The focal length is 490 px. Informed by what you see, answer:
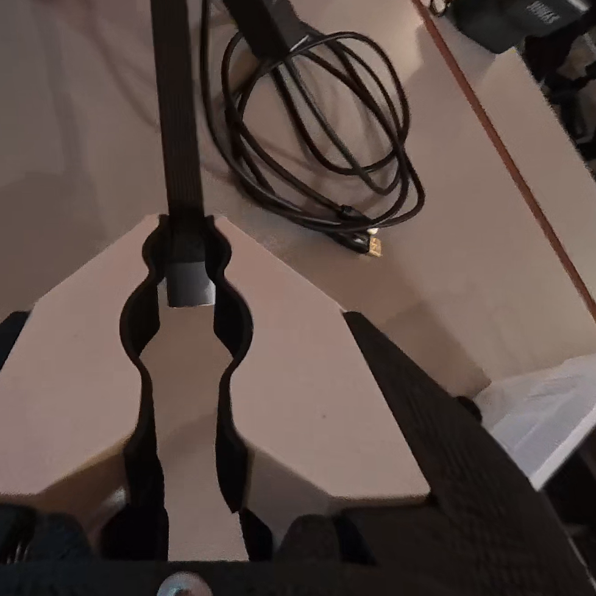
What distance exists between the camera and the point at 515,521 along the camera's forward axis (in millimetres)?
71

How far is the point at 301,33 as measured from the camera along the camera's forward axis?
207 mm

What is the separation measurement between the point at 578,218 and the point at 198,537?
526 millimetres

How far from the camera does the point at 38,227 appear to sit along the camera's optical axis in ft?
0.684

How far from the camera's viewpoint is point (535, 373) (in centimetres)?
37.0

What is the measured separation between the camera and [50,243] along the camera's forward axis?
211 millimetres

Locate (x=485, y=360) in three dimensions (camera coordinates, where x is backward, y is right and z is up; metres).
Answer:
(-0.403, 0.128, -0.043)

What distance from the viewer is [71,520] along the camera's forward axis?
0.058 metres

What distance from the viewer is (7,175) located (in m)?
0.204

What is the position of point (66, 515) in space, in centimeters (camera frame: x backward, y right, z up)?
(-6.2, -3.1, -2.9)

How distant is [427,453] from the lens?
77mm

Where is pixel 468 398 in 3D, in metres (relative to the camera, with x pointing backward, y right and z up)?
(-0.378, 0.109, -0.066)

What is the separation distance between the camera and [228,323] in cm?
10.6
